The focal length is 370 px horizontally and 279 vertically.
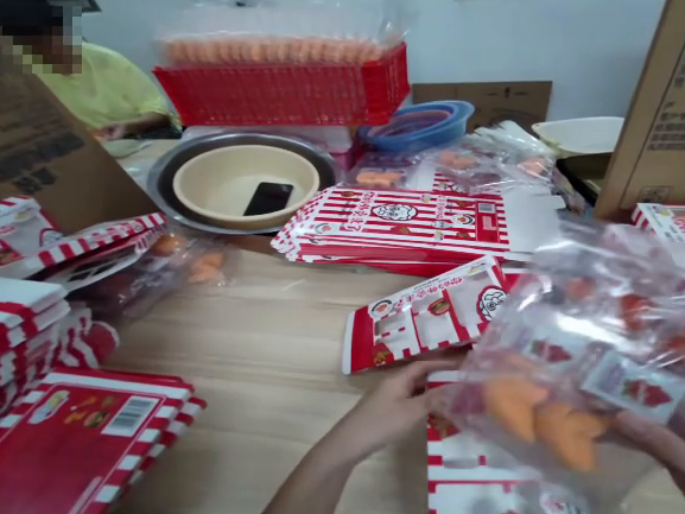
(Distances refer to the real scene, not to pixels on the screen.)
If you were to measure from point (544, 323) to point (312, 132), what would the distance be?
0.79 meters

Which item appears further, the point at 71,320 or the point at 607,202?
the point at 71,320

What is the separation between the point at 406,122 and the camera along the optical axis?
1010mm

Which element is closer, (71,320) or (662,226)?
(662,226)

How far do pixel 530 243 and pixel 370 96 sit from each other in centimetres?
47.3

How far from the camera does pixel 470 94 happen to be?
1767 mm

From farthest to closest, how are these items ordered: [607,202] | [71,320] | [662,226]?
1. [71,320]
2. [607,202]
3. [662,226]

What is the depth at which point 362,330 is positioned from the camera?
0.52m

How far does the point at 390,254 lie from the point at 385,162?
40.6 centimetres

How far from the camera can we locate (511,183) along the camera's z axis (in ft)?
2.31

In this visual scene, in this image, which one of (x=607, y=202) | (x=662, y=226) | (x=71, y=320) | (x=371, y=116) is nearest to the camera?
(x=662, y=226)

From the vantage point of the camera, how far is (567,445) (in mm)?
222

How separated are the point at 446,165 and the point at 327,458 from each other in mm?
684

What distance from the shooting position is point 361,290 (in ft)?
2.05

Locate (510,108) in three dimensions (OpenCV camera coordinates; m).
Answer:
(0.767, -0.905, 1.563)

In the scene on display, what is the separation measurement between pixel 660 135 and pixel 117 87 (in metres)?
1.58

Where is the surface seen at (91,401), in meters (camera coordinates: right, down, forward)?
(-0.230, 0.180, 0.420)

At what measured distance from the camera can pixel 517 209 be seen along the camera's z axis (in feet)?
2.08

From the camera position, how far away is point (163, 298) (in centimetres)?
66.9

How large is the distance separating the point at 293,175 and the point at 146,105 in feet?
3.35

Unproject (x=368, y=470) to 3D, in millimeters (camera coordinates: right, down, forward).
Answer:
(29, 278, 382)

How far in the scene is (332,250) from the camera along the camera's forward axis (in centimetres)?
60.0
